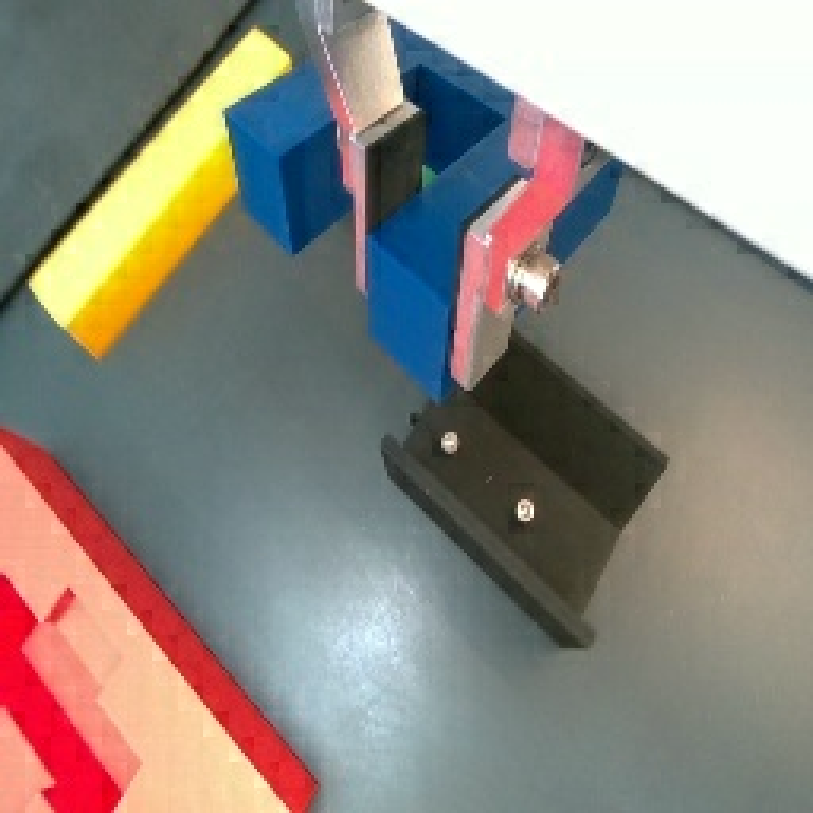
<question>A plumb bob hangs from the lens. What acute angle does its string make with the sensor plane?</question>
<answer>About 70 deg</answer>
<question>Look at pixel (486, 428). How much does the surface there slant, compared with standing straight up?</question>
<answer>About 89 deg</answer>
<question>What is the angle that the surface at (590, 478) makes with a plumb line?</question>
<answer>About 38 deg</answer>
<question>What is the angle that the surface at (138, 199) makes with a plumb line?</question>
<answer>About 88 deg</answer>
